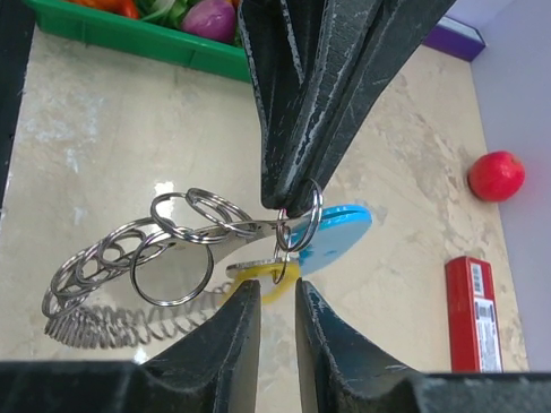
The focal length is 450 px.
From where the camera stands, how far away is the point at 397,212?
64.1cm

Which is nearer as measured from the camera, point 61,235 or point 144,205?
point 61,235

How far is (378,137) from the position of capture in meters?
0.677

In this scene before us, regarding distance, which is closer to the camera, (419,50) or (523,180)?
(523,180)

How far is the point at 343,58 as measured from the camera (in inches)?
4.75

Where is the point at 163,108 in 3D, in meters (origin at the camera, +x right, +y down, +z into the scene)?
(-0.134, -0.118, 0.543)

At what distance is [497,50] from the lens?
79.4 centimetres

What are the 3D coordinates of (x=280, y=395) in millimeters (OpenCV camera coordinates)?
(5, 207, 476)

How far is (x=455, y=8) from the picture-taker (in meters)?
0.800

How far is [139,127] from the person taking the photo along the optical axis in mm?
521

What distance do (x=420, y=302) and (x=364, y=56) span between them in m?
0.536

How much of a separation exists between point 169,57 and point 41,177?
0.694 feet

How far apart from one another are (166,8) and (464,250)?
52.5 cm

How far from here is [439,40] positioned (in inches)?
31.46

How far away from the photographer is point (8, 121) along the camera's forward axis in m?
0.468

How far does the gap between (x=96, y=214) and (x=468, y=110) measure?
0.648m

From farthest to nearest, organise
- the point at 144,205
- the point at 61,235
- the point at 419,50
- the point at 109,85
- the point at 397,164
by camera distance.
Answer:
the point at 419,50 → the point at 397,164 → the point at 109,85 → the point at 144,205 → the point at 61,235

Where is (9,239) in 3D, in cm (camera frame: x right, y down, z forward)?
(-25.5, 3.1, 42.5)

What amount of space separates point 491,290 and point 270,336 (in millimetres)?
327

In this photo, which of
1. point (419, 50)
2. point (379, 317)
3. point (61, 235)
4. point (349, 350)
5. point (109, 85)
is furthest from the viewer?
point (419, 50)

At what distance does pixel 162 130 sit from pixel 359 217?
417mm

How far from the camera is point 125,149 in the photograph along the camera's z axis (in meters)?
0.504

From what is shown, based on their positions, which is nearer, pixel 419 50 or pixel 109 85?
pixel 109 85
